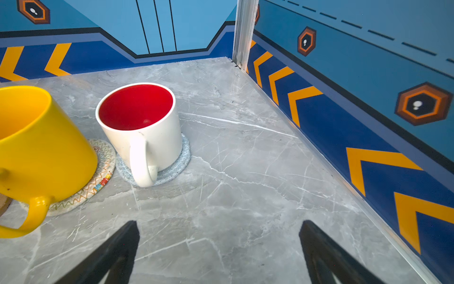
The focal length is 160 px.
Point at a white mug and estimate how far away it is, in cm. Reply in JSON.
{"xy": [137, 118], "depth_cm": 22.9}
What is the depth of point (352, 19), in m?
0.235
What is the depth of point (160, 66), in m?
0.422
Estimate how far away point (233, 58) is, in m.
0.533
